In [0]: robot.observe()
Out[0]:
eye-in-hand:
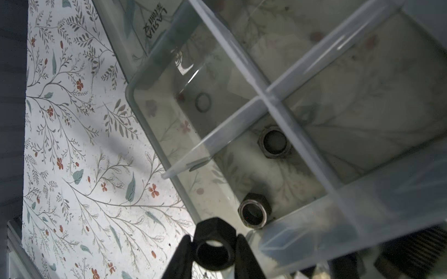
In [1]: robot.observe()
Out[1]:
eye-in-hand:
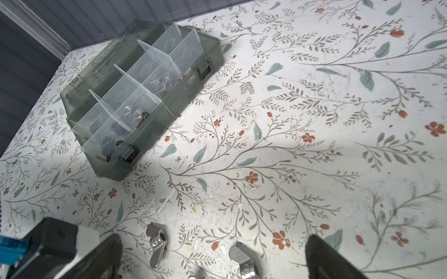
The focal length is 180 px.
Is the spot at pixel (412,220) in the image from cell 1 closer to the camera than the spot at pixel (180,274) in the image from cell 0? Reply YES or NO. NO
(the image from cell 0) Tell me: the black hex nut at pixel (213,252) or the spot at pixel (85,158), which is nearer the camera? the black hex nut at pixel (213,252)
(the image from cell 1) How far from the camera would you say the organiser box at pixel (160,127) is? 319 millimetres
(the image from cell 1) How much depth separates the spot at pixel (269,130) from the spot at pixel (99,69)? 230 millimetres
